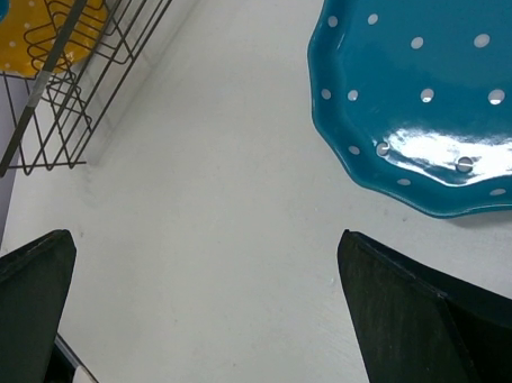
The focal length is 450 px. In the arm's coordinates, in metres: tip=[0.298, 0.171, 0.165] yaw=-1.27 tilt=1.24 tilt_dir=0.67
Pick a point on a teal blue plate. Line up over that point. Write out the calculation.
Teal blue plate: pixel (438, 52)
Where the gripper would land: (410, 253)
Offset right in the image ≈ 0.031 m
Offset up in the image ≈ 0.112 m
Image right, in the arm's axes = (cos(yaw), sin(yaw)) = (cos(-1.27), sin(-1.27)) = (0.296, -0.955)
Image up, in the arm's axes = (-sin(yaw), cos(yaw)) = (0.955, 0.296)
Move = offset right × image right + offset up × image up = 0.031 × (0.296, -0.955) + 0.112 × (0.955, 0.296) = (0.116, 0.004) m
New position = tip + move = (0.298, 0.171) + (0.116, 0.004) = (0.414, 0.175) m
Distance to move = √(0.116² + 0.004²) = 0.116 m
Already lined up (within 0.02 m)? 0.116 ≥ 0.02, so no
